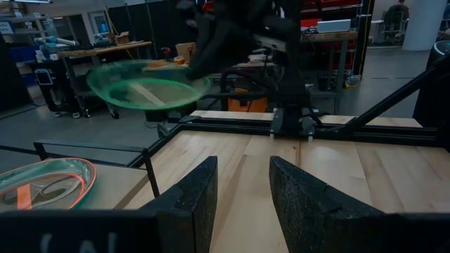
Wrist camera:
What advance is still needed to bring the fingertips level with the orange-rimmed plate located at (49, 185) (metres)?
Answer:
0.142 metres more.
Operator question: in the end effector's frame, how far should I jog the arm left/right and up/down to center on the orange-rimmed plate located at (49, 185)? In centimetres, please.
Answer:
It's 23.1 centimetres left and 10.6 centimetres down.
